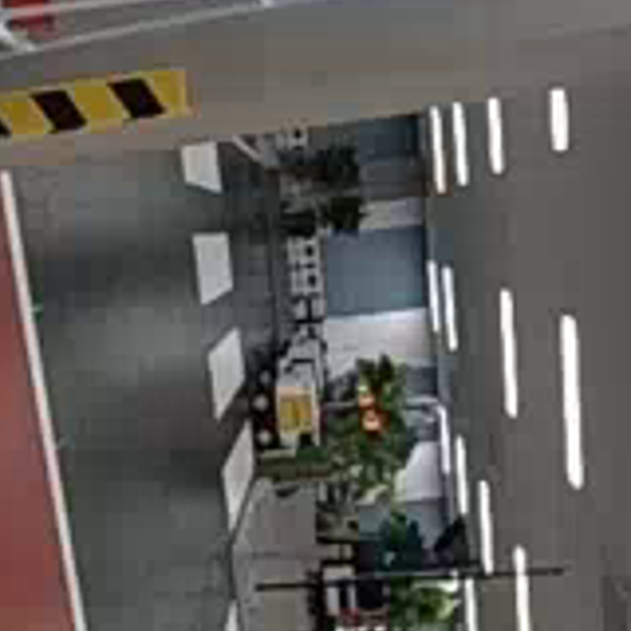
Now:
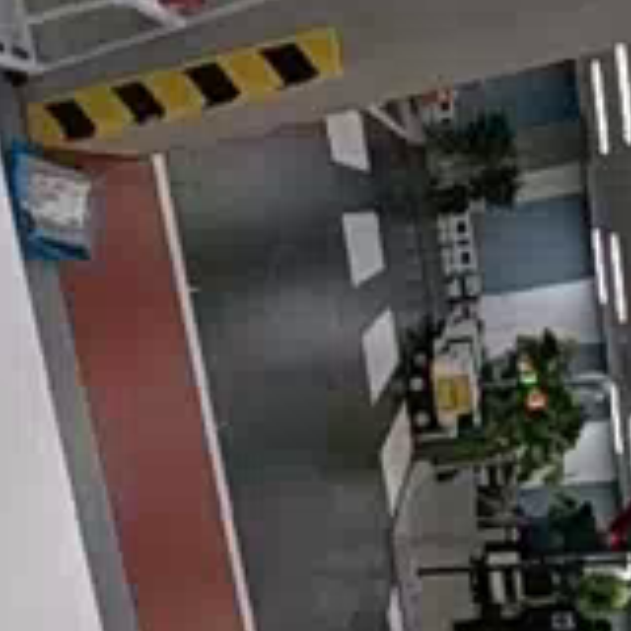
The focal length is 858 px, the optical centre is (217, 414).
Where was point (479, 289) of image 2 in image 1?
[323, 312]
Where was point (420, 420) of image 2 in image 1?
[262, 437]
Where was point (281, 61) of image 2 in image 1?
[129, 95]
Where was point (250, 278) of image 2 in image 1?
[95, 296]
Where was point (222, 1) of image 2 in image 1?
[72, 32]
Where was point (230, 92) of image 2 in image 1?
[76, 121]
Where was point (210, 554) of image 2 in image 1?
[46, 575]
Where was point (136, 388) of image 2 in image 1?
out of view
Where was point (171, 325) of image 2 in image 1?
[12, 343]
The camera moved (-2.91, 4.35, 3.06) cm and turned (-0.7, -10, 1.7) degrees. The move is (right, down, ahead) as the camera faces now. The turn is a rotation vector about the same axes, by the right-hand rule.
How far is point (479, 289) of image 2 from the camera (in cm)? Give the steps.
Match in image 1: (323, 312)
Lens distortion: small
With the camera's turn undone = (323, 312) rotated by (0.7, 10, -1.7) degrees = (477, 292)
Shift in y = 292 - 289 = 3 px, too small to triangulate
Estimated depth ≈ 1190.6 cm
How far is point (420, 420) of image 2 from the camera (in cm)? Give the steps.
Match in image 1: (262, 437)
Lens distortion: small
With the camera's turn undone = (262, 437) rotated by (0.7, 10, -1.7) degrees = (416, 423)
Shift in x = 416 - 420 = -4 px, too small to triangulate
Estimated depth ≈ 879.5 cm
